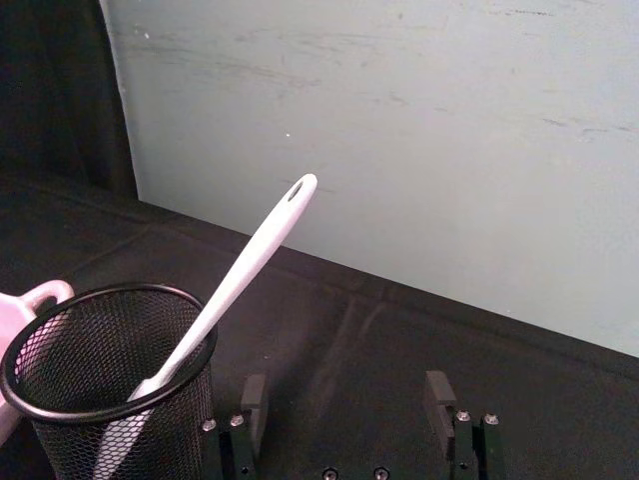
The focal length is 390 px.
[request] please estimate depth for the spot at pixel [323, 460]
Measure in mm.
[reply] ~252 mm
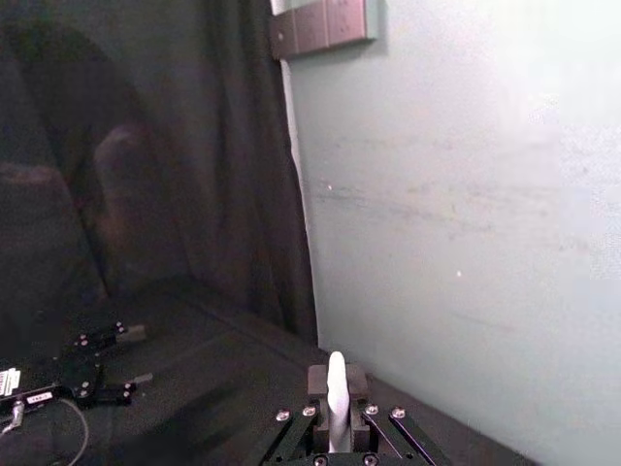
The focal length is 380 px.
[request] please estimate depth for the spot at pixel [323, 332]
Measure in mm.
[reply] ~1105 mm
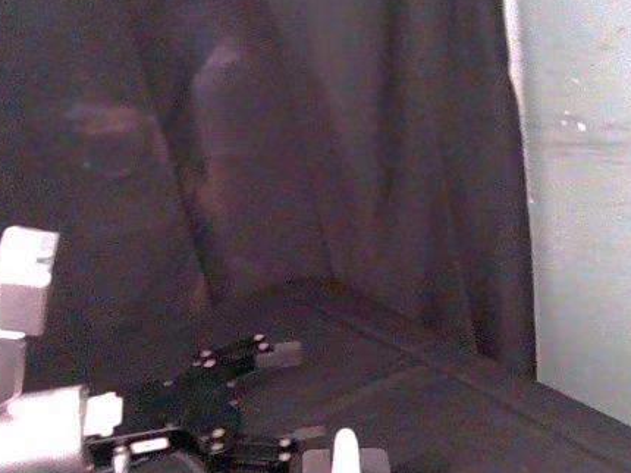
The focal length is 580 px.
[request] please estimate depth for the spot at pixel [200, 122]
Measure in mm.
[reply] ~798 mm
